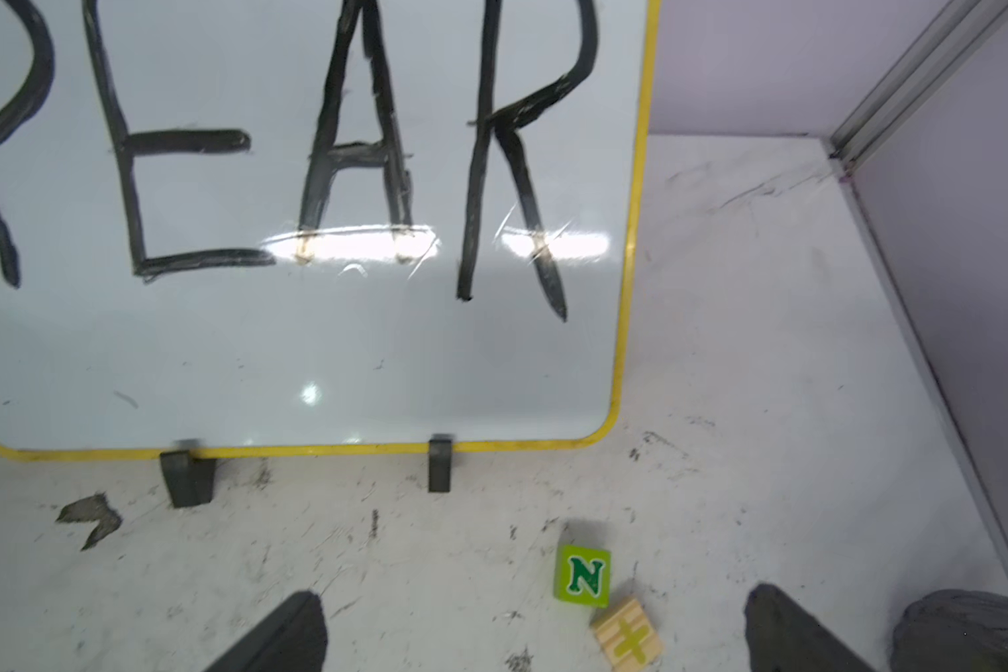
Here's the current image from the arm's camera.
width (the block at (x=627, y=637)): 3.2 cm.
